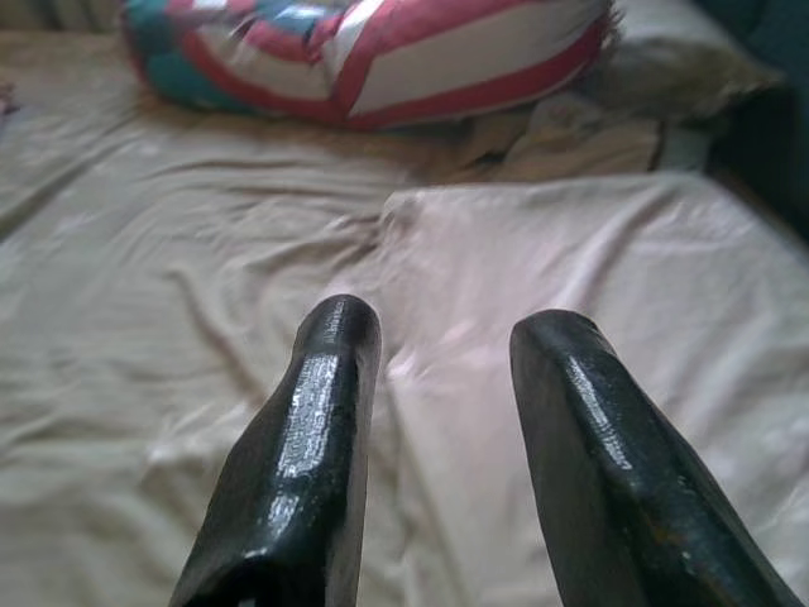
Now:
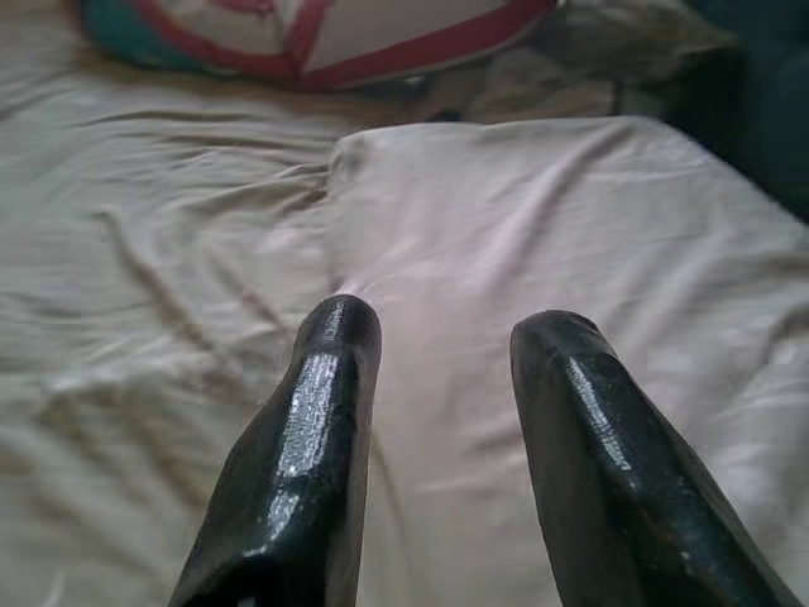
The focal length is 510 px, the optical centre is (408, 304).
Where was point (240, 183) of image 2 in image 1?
[295, 237]
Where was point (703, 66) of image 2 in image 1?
[750, 102]
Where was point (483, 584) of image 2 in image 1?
out of view
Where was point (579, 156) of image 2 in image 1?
[624, 224]
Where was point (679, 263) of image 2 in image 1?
[723, 353]
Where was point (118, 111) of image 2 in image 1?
[179, 160]
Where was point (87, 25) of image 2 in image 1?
[148, 74]
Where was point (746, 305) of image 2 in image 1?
[789, 403]
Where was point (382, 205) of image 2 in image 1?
[436, 279]
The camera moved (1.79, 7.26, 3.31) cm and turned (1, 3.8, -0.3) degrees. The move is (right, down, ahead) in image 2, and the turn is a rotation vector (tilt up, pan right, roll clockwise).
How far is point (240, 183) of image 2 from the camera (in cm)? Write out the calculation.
Same point in image 1: (295, 237)
Lens distortion: small
With the camera's turn undone = (295, 237) rotated by (-1, -3.8, 0.3) degrees = (260, 244)
Parallax in y = 244 - 183 = 61 px
Pixels from centre = 244 - 304 = -60 px
Depth = (focal length · move down - pixels from centre · move ahead) / parallax = (510 · 7.26 - (-60) · 3.31) / 61 = (3702.6 - (-198.6)) / 61 = 3901.2 / 61 = 64.0 cm
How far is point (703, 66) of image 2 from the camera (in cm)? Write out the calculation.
Same point in image 1: (750, 102)
Lens distortion: small
With the camera's turn undone = (750, 102) rotated by (-1, -3.8, 0.3) degrees = (702, 122)
Parallax in y = 122 - 66 = 56 px
Pixels from centre = 122 - 304 = -182 px
Depth = (focal length · move down - pixels from centre · move ahead) / parallax = (510 · 7.26 - (-182) · 3.31) / 56 = (3702.6 - (-602.42)) / 56 = 4305.02 / 56 = 76.9 cm
